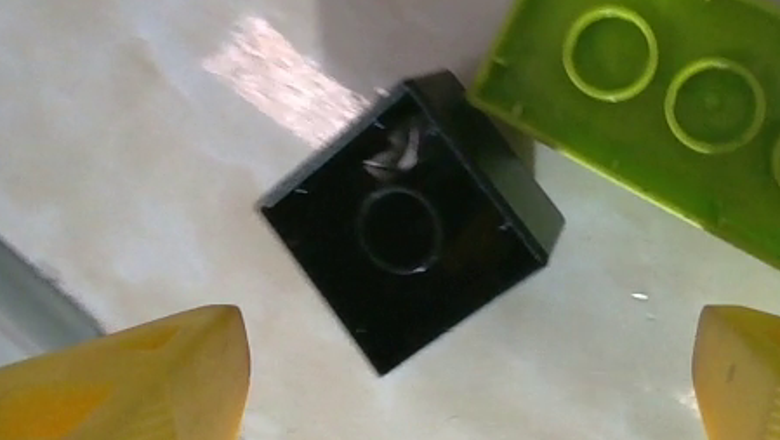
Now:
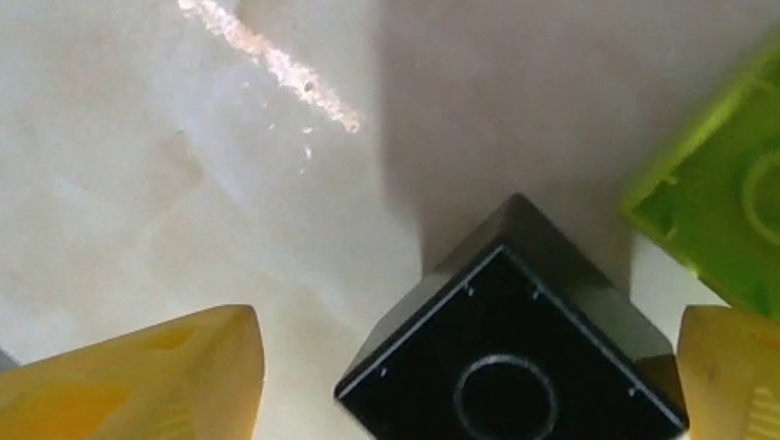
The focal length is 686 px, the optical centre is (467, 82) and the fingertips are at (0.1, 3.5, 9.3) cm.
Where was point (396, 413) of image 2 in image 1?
[310, 233]
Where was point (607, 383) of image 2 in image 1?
[483, 218]
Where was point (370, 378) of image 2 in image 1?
[290, 196]
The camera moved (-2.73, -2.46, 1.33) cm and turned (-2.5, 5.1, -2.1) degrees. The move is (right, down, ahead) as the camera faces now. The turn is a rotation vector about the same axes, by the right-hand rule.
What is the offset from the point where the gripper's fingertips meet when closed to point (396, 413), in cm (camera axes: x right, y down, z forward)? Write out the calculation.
Same point in image 1: (310, 233)
Lens distortion: small
With the camera's turn undone = (310, 233) rotated by (2.5, -5.1, 2.1) degrees = (241, 198)
Disparity in y = 198 - 413 = -215 px
Pixels from centre = 198 - 82 = 116 px
Depth = (focal length · move down - pixels from centre · move ahead) / disparity = (686 · (-2.46) - 116 · 1.33) / (-215) = (-1687.56 - 154.28) / (-215) = -1841.84 / (-215) = 8.6 cm
Right of the camera = (x - centre x) · depth / focal length = (396 - 467) · 8.6 / 686 = -0.9 cm
Down from the camera = (y - centre y) · depth / focal length = (413 - 82) · 8.6 / 686 = 4.1 cm
Offset = (right, down, depth) - fingertips = (-0.9, 4.1, 8.6) - (0.1, 3.5, 9.3) = (-1.0, 0.6, -0.7) cm
Would closing now pinch that exact spot? yes
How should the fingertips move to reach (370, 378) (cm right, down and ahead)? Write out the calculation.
Same point in image 1: (290, 196)
Lens distortion: small
With the camera's turn undone = (290, 196) rotated by (2.5, -5.1, 2.1) degrees = (221, 160)
Disparity in y = 160 - 378 = -218 px
Pixels from centre = 160 - 82 = 78 px
Depth = (focal length · move down - pixels from centre · move ahead) / disparity = (686 · (-2.46) - 78 · 1.33) / (-218) = (-1687.56 - 103.74) / (-218) = -1791.3 / (-218) = 8.2 cm
Right of the camera = (x - centre x) · depth / focal length = (370 - 467) · 8.2 / 686 = -1.2 cm
Down from the camera = (y - centre y) · depth / focal length = (378 - 82) · 8.2 / 686 = 3.5 cm
Offset = (right, down, depth) - fingertips = (-1.2, 3.5, 8.2) - (0.1, 3.5, 9.3) = (-1.3, 0.0, -1.1) cm
Would closing now pinch that exact spot? yes
